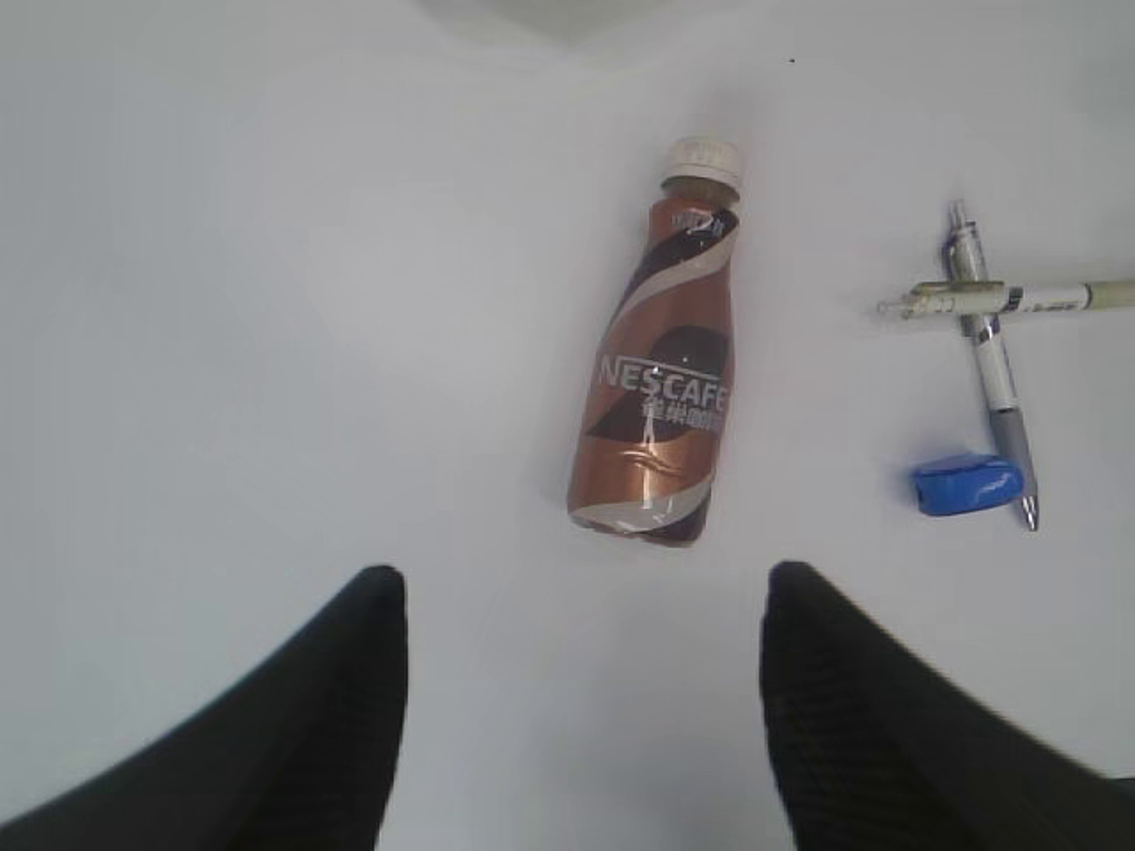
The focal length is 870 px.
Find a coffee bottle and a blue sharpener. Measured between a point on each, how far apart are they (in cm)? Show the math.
Coffee bottle: at (660, 394), depth ≈ 33.6 cm
Blue sharpener: at (960, 483), depth ≈ 35.9 cm
Offset across the image ≈ 13.0 cm
Depth offset = 35.9 - 33.6 = 2.3 cm
Straight-line distance = sqrt(offset across the image^2 + depth offset^2) = sqrt(13.0^2 + 2.3^2) = 13.2 cm
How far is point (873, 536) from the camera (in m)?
0.392
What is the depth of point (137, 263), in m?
0.389
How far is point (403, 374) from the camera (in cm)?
39.0
